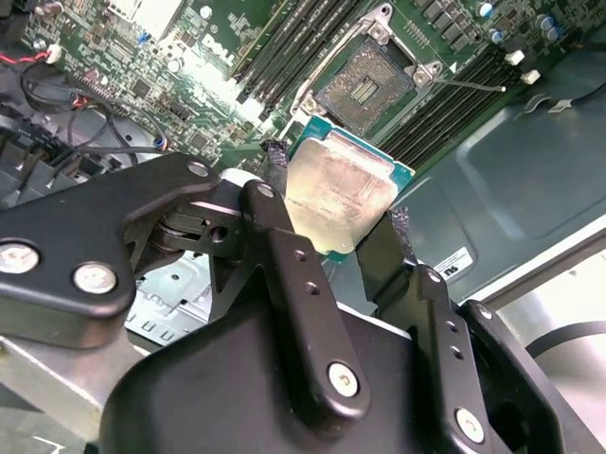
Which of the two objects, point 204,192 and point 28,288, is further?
point 204,192

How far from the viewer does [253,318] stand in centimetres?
7.4

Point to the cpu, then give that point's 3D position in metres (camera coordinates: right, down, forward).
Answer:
(347, 184), at (0.017, -0.015, 0.141)

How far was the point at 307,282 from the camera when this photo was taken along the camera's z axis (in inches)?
3.14

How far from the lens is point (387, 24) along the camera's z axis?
0.260 metres

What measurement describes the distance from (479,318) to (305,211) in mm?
71

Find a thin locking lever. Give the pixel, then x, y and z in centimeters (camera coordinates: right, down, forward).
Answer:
(468, 86), at (12.5, -10.4, 28.0)

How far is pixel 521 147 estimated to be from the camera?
0.849ft

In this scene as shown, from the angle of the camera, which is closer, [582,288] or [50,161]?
[50,161]

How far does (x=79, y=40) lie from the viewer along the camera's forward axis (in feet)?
0.894

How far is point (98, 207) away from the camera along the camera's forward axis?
2.92 inches

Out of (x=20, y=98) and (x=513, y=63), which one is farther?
(x=20, y=98)

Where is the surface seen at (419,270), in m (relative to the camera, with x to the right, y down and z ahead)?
(0.038, 0.015, 0.122)

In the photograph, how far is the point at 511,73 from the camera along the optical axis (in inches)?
10.54

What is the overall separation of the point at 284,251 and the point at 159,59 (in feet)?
0.835

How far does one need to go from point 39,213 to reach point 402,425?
0.076 m

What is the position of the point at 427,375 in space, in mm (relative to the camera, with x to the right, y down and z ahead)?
(26, 31, 77)

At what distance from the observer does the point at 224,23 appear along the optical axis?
0.263 meters

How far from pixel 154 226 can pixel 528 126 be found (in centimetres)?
27.1
